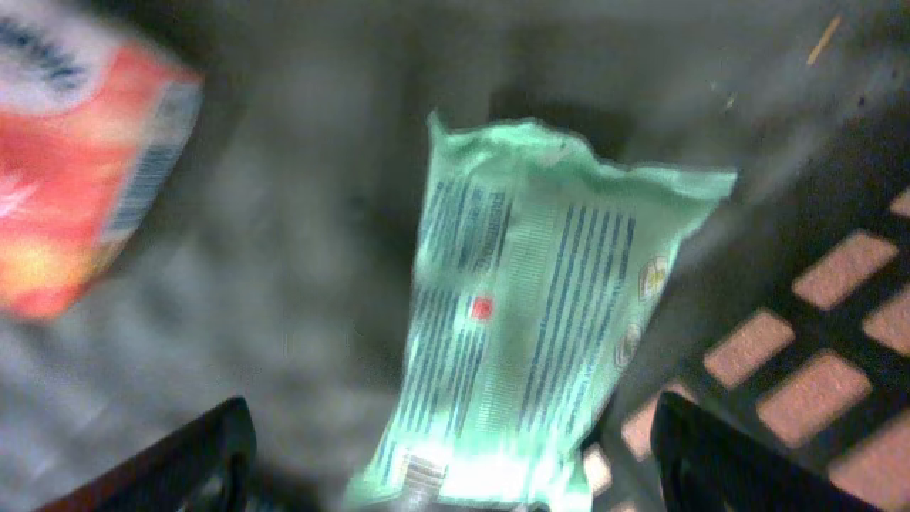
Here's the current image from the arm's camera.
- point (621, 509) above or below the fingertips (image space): Below.
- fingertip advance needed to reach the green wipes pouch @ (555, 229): 51 millimetres.
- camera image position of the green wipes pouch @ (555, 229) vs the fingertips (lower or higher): Higher.
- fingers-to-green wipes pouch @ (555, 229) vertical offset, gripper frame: Up by 21 millimetres.
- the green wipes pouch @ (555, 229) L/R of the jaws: Right.
